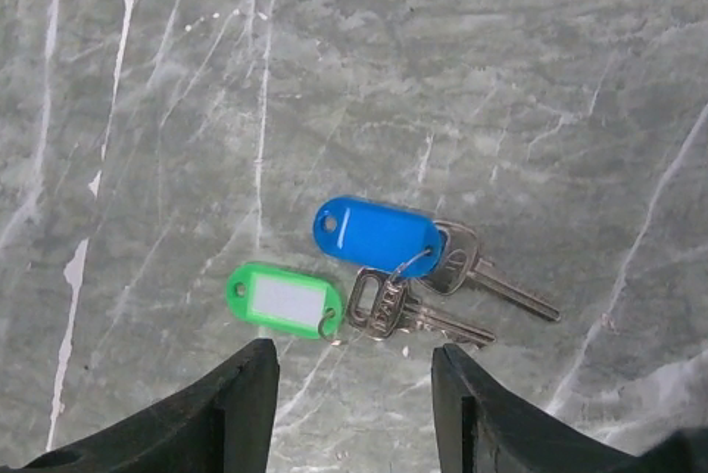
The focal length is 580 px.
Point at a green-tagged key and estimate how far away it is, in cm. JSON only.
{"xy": [281, 299], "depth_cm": 21.6}
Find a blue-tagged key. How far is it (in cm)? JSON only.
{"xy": [383, 237], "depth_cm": 20.2}
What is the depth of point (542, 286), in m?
0.19
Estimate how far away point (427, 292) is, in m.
0.20
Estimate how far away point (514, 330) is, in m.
0.19
